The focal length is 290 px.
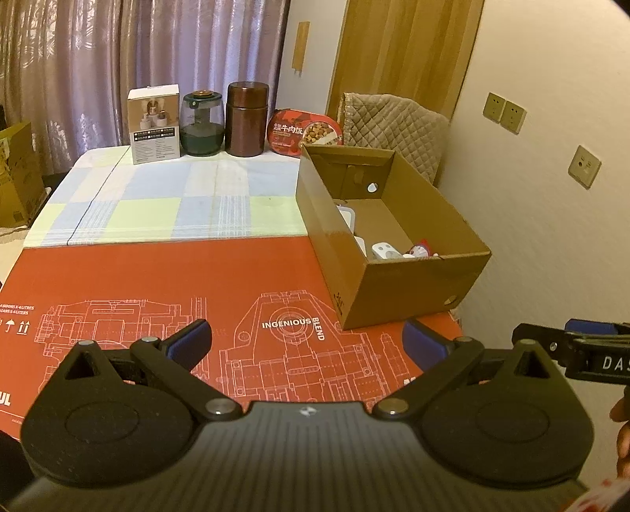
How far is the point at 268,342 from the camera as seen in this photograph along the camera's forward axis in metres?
0.366

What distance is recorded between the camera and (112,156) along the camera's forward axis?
0.669m

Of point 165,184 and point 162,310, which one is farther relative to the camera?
point 165,184

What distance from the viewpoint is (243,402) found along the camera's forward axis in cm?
29.8

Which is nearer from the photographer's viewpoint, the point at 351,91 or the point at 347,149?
the point at 347,149

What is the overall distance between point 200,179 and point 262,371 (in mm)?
473

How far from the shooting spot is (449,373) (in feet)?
0.231

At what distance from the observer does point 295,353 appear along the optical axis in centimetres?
35.9

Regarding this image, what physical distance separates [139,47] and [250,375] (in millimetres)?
1603

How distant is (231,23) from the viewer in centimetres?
111.8

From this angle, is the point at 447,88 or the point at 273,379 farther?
the point at 447,88

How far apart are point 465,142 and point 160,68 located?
4.870 ft

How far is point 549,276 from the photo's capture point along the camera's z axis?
633 millimetres

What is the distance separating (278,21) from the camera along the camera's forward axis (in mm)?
1179

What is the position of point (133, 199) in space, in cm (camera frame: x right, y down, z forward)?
(-37.2, -10.8, 54.4)

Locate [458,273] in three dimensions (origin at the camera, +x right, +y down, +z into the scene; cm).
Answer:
(21.0, 3.3, 37.2)

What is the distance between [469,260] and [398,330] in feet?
0.468

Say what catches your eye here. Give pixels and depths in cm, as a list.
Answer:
- red sheet [158, 284]: 40.3 cm
